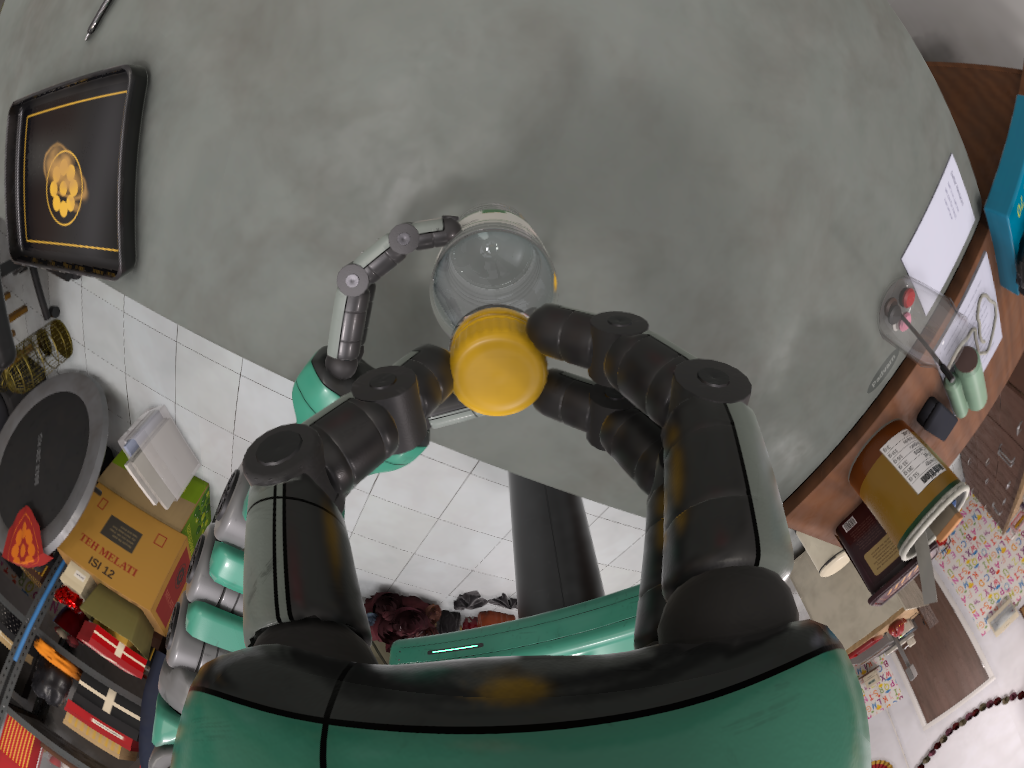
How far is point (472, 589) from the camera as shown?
6.211 feet

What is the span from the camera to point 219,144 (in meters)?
0.234

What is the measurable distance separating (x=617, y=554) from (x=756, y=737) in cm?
201.4

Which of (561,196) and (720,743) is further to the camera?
(561,196)

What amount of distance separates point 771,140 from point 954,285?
45.3cm

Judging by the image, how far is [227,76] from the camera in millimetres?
203

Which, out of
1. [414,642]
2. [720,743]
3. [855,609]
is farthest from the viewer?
[855,609]

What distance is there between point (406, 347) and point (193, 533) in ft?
6.030

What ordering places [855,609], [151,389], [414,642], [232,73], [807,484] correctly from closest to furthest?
[232,73] → [807,484] → [414,642] → [151,389] → [855,609]

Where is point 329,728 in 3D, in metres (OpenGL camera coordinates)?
(-0.016, -0.030, -0.023)

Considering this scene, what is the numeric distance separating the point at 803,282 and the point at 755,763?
1.463 ft

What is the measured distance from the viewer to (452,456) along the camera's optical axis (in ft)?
4.563

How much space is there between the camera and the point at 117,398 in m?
1.172

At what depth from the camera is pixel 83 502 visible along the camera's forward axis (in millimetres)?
793

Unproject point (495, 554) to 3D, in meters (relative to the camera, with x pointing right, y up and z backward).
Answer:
(-0.076, -0.784, -1.724)

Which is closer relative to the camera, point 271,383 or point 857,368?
point 857,368

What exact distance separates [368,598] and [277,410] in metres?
1.300

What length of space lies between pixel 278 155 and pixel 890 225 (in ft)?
2.086

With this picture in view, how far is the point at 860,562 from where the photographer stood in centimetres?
47.9

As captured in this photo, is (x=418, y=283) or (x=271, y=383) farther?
(x=271, y=383)

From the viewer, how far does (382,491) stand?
1.473m

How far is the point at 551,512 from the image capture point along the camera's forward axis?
2.552ft

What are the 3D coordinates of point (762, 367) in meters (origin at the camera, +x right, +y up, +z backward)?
(0.278, 0.018, -0.384)
